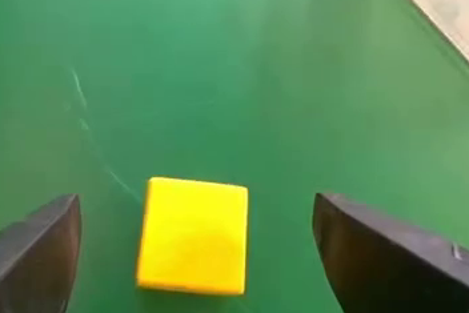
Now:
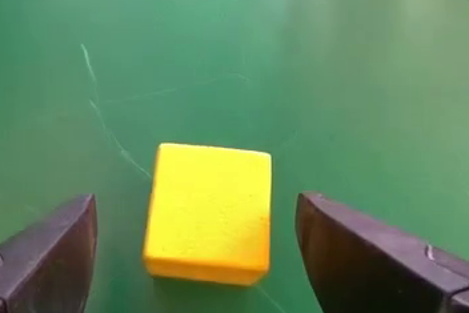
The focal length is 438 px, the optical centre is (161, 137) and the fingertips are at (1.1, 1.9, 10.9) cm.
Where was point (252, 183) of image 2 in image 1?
[231, 214]
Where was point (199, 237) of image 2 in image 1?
[184, 265]
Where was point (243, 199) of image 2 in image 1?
[222, 229]
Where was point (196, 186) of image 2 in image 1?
[182, 217]
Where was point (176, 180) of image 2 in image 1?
[164, 212]
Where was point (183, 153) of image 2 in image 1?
[171, 187]
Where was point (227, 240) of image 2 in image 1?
[209, 266]
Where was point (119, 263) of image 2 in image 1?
[107, 283]
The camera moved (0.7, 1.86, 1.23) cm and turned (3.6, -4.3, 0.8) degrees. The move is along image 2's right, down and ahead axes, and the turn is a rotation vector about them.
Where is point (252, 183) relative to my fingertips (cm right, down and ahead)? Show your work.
Match in image 1: (231, 214)
Lens distortion: small
Without the rotation = (231, 214) rotated by (-3.6, 4.3, -0.8) degrees = (268, 243)
Parallax in y = 243 − 183 = 60 px
Pixels from centre = 243 − 137 = 106 px
Depth = (focal length × move down − pixels from centre × move ahead) / parallax = (438 × 1.86 − 106 × 1.23) / 60 = (814.68 − 130.38) / 60 = 684.3 / 60 = 11.4 cm
Right of the camera = (x − centre x) × depth / focal length = (252 − 161) × 11.4 / 438 = 2.4 cm
Down from the camera = (y − centre y) × depth / focal length = (183 − 137) × 11.4 / 438 = 1.2 cm
From the fingertips = (right, down, depth) − fingertips = (2.4, 1.2, 11.4) − (1.1, 1.9, 10.9) = (1.3, -0.7, 0.5) cm
If I closed now, would that point be between the fingertips? maybe
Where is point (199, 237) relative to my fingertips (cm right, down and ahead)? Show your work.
Match in image 1: (184, 265)
Lens distortion: small
Without the rotation = (184, 265) rotated by (-3.6, 4.3, -0.8) degrees = (220, 296)
Parallax in y = 296 − 237 = 59 px
Pixels from centre = 296 − 137 = 159 px
Depth = (focal length × move down − pixels from centre × move ahead) / parallax = (438 × 1.86 − 159 × 1.23) / 59 = (814.68 − 195.57) / 59 = 619.11 / 59 = 10.5 cm
Right of the camera = (x − centre x) × depth / focal length = (199 − 161) × 10.5 / 438 = 0.9 cm
Down from the camera = (y − centre y) × depth / focal length = (237 − 137) × 10.5 / 438 = 2.4 cm
From the fingertips = (right, down, depth) − fingertips = (0.9, 2.4, 10.5) − (1.1, 1.9, 10.9) = (-0.2, 0.5, -0.4) cm
If I closed now, would that point be between the fingertips? yes
